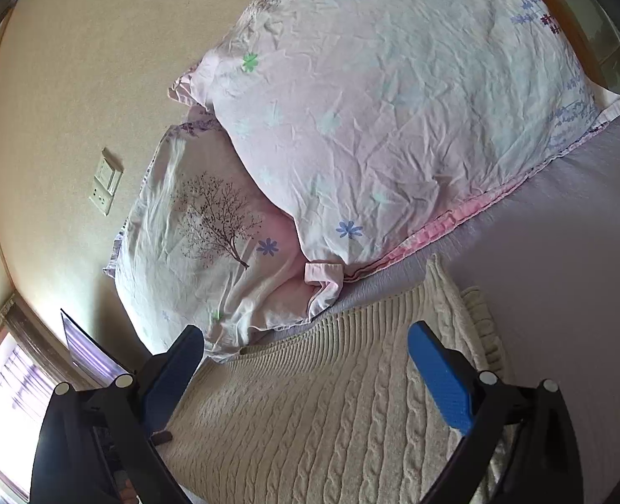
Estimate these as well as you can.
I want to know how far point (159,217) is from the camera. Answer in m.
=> Approximately 0.327 m.
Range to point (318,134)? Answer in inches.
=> 8.0 in from the camera.
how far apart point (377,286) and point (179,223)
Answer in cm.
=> That's roughly 27.0 cm.
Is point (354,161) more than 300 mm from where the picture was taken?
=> No.
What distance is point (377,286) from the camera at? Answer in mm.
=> Looks like 271 mm.
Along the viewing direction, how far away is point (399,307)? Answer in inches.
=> 8.8 in from the camera.
